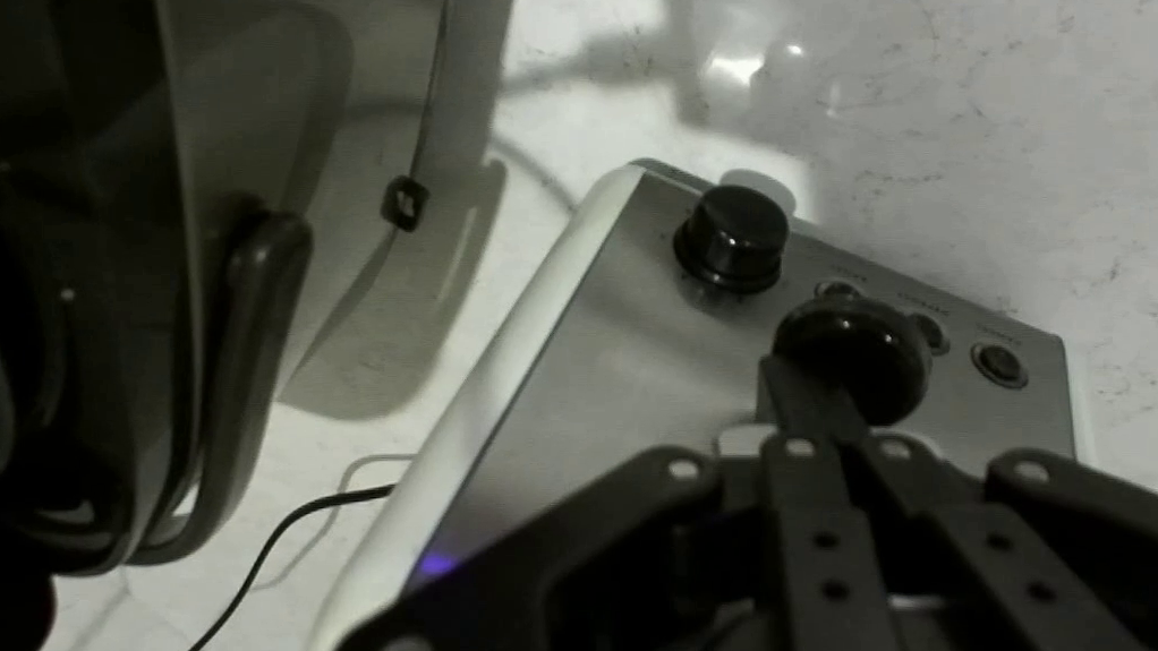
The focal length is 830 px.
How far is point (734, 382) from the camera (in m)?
0.195
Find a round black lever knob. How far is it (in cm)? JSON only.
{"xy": [880, 356], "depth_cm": 15.9}
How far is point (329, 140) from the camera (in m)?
0.183
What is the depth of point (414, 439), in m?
0.417
